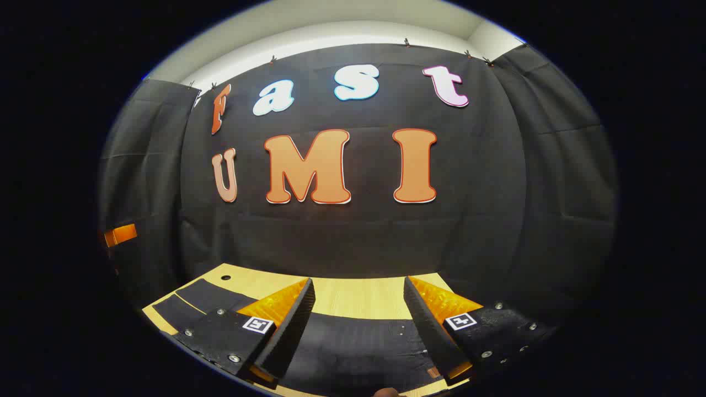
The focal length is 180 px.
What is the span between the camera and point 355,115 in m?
0.565

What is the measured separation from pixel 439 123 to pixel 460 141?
11.3cm

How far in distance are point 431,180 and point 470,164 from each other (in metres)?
0.192

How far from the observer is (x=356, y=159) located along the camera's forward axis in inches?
23.16

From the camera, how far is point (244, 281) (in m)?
0.582

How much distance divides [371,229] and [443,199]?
30.0cm

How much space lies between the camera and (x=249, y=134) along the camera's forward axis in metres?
0.627

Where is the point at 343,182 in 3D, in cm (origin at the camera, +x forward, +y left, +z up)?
(60.7, 3.5, 8.0)

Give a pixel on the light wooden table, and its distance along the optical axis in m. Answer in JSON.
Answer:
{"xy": [353, 295], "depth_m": 0.550}

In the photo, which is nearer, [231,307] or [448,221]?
[231,307]

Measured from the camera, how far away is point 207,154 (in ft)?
2.188

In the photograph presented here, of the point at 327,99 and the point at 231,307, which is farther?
the point at 327,99

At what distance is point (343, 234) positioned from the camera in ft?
2.115

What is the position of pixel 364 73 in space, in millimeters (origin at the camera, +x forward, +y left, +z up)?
(532, -44, 599)

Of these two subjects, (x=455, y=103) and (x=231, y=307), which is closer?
(x=231, y=307)

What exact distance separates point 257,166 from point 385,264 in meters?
0.698

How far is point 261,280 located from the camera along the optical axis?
61.8cm

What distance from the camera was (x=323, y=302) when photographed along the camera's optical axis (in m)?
0.501
